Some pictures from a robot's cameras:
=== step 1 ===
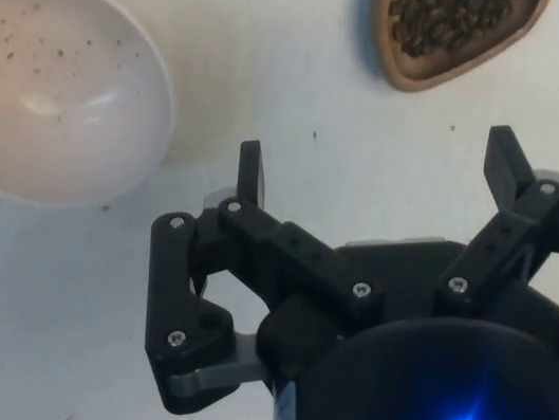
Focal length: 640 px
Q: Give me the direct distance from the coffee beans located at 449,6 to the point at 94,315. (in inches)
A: Close to 12.3 in.
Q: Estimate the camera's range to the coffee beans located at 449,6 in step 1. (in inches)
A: 13.8 in from the camera.
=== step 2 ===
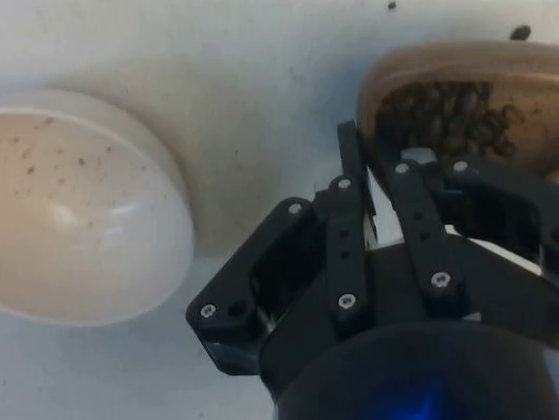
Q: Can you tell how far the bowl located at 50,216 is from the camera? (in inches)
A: It's 13.3 in away.
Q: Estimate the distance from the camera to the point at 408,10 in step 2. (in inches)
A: Around 11.0 in.
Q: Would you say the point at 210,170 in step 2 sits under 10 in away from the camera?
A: no
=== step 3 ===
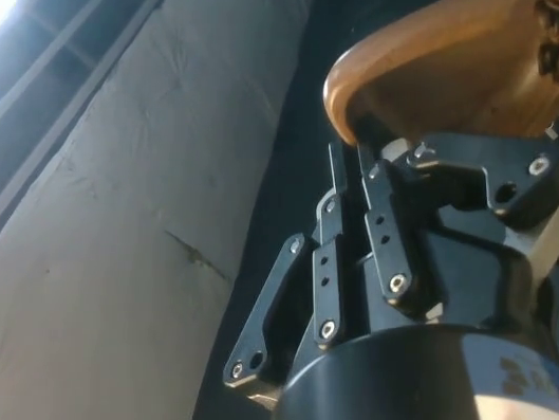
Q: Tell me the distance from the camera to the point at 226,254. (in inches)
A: It's roughly 96.5 in from the lens.
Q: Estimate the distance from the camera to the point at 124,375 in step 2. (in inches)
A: Its depth is about 16.9 in.
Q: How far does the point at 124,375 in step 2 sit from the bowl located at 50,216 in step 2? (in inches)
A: Around 5.6 in, point to point.
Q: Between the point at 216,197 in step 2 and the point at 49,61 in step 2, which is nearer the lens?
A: The point at 49,61 in step 2 is nearer the lens.
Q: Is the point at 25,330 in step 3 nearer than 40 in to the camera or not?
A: no
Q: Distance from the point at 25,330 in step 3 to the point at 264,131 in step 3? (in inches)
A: My estimate is 59.4 in.
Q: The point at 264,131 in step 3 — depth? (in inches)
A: Its depth is about 115.8 in.
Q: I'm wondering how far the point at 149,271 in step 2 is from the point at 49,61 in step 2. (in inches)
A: Roughly 4.2 in.
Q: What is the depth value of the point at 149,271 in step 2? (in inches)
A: Approximately 12.6 in.
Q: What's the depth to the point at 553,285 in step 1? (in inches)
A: I'd say 19.2 in.
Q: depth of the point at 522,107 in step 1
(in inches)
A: It's 15.6 in away.
